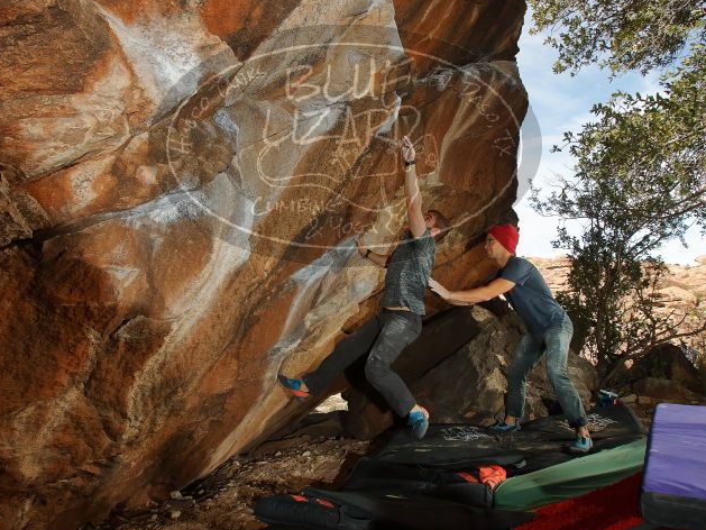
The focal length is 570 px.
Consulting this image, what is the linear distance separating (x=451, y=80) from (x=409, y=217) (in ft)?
4.10

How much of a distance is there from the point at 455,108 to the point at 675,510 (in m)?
4.22

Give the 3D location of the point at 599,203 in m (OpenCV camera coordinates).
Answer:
(3.79, -0.94, 8.87)

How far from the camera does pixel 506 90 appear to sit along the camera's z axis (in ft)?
17.8

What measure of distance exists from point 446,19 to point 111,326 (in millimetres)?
3301

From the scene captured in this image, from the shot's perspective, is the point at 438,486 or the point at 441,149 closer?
the point at 438,486

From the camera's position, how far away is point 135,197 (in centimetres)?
357

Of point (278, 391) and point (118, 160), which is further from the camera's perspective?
point (278, 391)

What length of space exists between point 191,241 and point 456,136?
110 inches

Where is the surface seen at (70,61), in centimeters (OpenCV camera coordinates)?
(-145, -105, 293)

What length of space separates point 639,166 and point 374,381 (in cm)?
374

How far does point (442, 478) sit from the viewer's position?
4068 mm

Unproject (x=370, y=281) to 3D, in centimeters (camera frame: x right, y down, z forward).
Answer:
(17, 16, 558)

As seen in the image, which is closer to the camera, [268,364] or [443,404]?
[268,364]

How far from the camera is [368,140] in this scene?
15.2ft

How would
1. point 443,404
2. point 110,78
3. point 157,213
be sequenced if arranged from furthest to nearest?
1. point 443,404
2. point 157,213
3. point 110,78

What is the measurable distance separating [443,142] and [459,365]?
2616 millimetres

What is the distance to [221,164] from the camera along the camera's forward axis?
3.83m

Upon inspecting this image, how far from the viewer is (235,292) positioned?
14.1 feet

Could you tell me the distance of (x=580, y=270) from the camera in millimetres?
9435

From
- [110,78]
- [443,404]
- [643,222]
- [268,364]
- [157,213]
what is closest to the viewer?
[110,78]

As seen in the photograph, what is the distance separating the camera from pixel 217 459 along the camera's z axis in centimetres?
539

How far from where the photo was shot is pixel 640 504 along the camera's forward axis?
1623 millimetres
